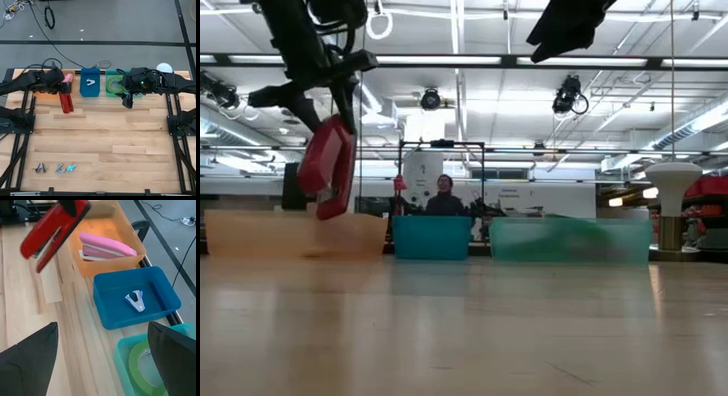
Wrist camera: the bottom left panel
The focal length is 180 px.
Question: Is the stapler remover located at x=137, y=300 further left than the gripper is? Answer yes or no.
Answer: No

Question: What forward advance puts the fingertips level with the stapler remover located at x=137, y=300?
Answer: 13 inches ahead.

